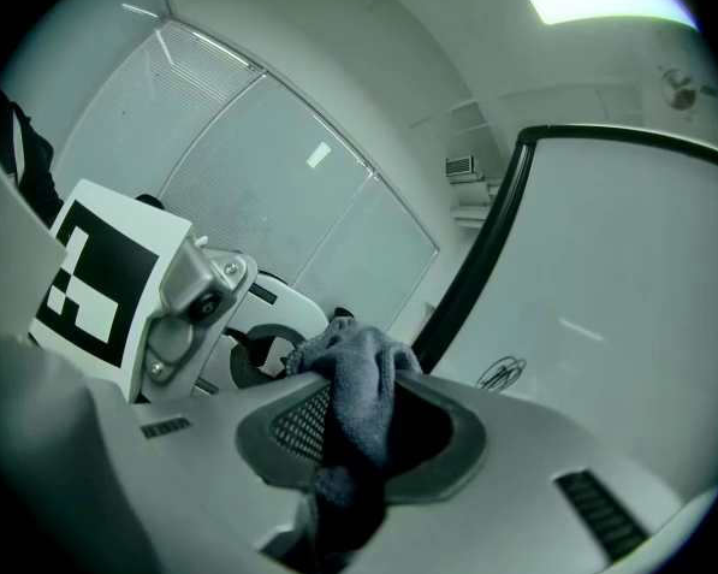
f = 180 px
Seen from the camera, the cloth at x=361, y=383 lies at a depth of eight centimetres.
Between the surface at x=270, y=201 and the surface at x=352, y=264, the object deeper in the scene is the surface at x=352, y=264.
Judging by eye, the surface at x=446, y=189 is one hundred seventy centimetres from the camera.
